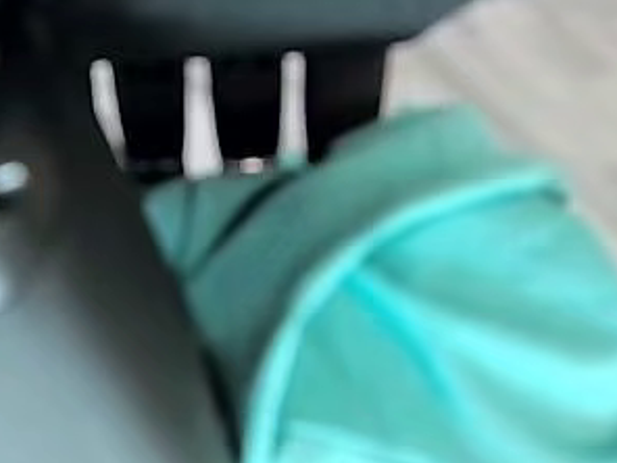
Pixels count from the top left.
What distance is pixel x=588, y=324 from the camera at?
a: 196 millimetres
b: 103 millimetres
-> b
Tell me if pixel x=40, y=420 is nearer to the camera than 100 millimetres.
a: No
b: Yes
-> b
Is the distance from the camera to pixel x=28, y=176 greater than the distance to pixel x=461, y=272?
a: Yes
b: No
-> b
Tell me how far into the scene pixel x=459, y=418 sits, measured from the camera.
a: 154 millimetres
b: 97 millimetres
-> b
